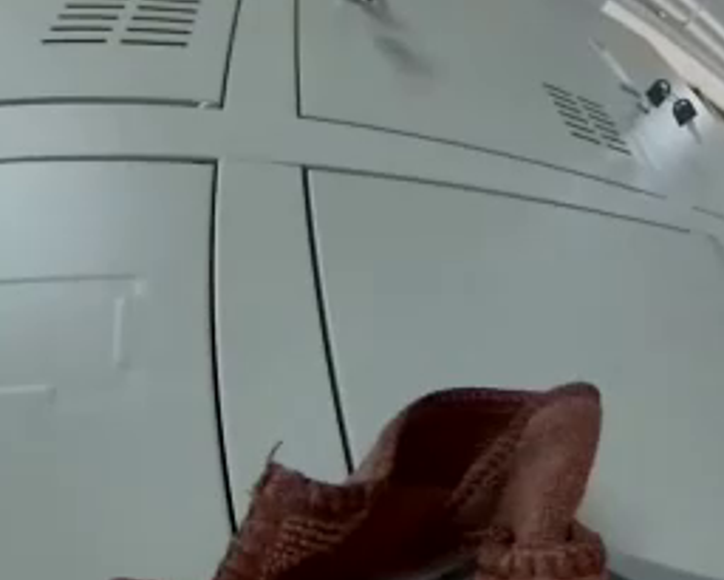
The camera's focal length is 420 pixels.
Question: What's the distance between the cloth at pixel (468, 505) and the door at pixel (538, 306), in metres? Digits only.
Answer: 0.091

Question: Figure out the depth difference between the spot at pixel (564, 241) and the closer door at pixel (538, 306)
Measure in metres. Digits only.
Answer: 0.027

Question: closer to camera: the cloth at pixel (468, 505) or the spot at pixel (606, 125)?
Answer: cloth at pixel (468, 505)

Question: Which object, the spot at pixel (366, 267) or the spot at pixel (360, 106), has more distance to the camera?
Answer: spot at pixel (360, 106)

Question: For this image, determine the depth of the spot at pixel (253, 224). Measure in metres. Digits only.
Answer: 0.143

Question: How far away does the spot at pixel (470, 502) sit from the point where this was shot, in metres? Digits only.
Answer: 0.090

